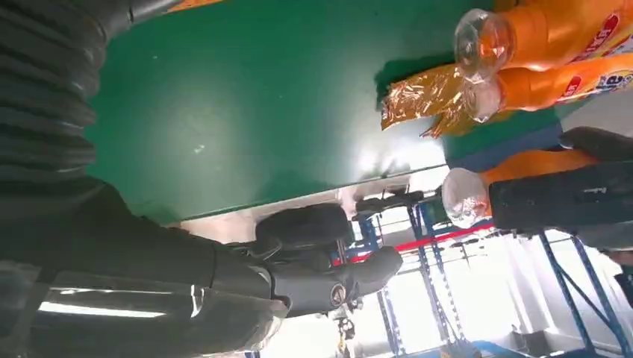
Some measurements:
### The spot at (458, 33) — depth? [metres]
Looks like 0.295 m.

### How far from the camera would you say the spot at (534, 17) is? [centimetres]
About 26.2 cm.

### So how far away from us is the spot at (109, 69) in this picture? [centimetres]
It's about 26.7 cm away.

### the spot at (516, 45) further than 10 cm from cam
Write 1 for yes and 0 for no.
1

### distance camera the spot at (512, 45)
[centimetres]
Somewhere near 26.6 cm.

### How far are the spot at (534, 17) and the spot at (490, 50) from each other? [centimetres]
About 4.1 cm apart.

